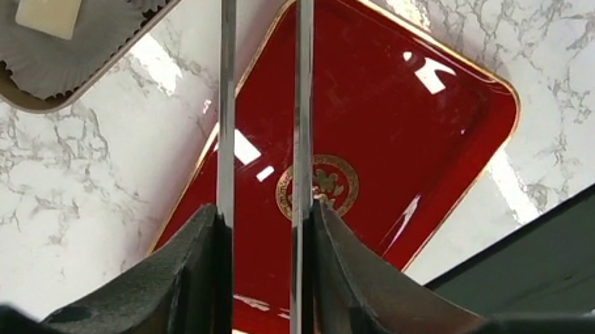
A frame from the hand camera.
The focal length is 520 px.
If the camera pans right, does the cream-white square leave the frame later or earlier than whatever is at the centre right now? Earlier
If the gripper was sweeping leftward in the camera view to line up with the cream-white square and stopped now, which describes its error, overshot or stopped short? Stopped short
